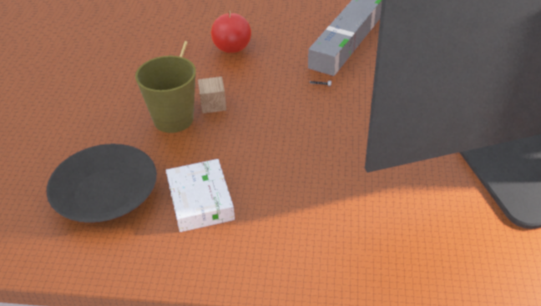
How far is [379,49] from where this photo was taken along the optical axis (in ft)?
2.05

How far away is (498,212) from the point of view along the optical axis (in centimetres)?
78.8

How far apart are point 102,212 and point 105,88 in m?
0.26

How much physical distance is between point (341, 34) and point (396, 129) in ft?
1.16

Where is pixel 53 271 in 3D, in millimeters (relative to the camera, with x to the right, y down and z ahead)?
(-253, 138, 739)

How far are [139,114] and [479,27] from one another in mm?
508

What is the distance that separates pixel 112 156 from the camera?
2.818 ft

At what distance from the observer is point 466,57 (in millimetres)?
661

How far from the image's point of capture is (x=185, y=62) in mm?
898

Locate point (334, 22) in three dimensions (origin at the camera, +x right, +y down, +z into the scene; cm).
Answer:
(10.3, -21.3, 104.3)

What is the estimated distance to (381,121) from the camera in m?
0.69

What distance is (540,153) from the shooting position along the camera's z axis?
847 millimetres

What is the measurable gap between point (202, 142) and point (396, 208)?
0.931ft

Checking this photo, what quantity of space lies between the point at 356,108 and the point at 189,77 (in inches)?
9.71

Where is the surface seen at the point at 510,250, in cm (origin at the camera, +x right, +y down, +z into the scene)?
(27.7, 11.3, 74.5)

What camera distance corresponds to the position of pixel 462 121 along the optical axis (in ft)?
2.38

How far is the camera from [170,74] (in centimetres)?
91.9
